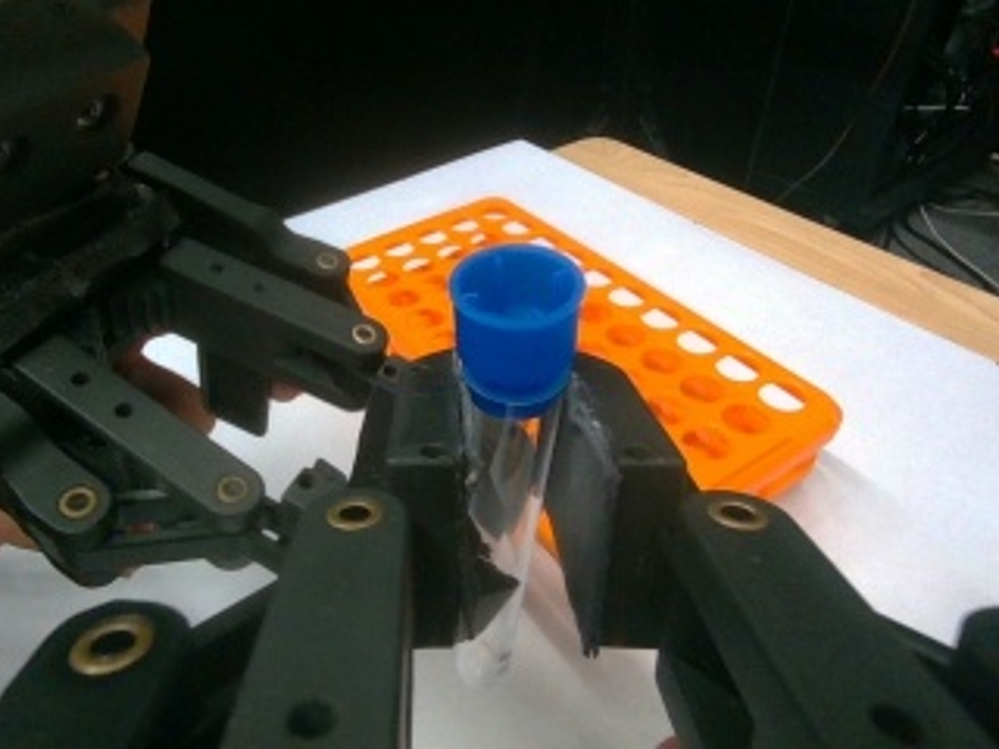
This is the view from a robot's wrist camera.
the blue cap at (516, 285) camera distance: 7.5 cm
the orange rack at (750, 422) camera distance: 27.1 cm
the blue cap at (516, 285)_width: 1.2 cm
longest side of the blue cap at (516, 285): 1.9 cm
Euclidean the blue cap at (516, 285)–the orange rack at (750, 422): 23.0 cm
